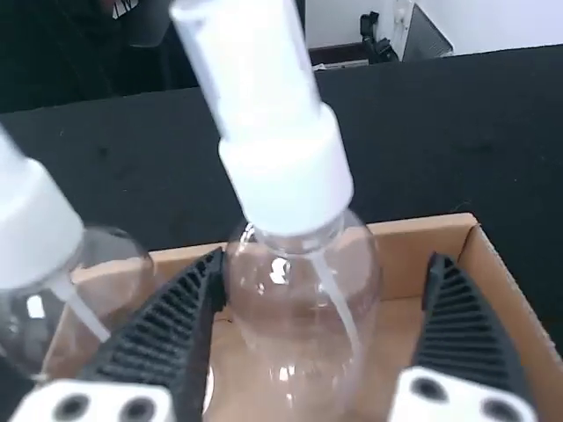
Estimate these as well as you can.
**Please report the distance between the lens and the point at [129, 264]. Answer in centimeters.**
10.2 centimeters

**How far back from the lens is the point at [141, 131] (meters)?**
0.274 meters

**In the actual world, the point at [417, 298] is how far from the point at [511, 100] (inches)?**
6.2 inches

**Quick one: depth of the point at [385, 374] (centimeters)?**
16.1 centimeters

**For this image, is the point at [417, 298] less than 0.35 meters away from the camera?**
Yep

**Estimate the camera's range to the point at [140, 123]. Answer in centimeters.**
28.0 centimeters

